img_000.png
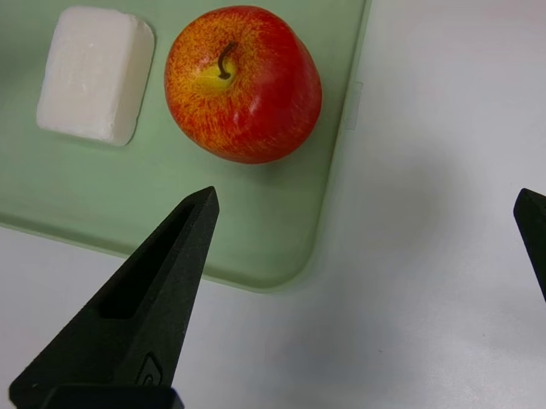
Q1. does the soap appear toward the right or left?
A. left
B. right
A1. A

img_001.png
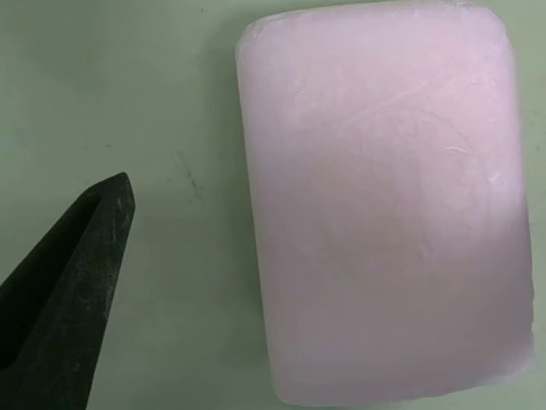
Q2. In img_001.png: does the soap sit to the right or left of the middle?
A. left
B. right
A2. B

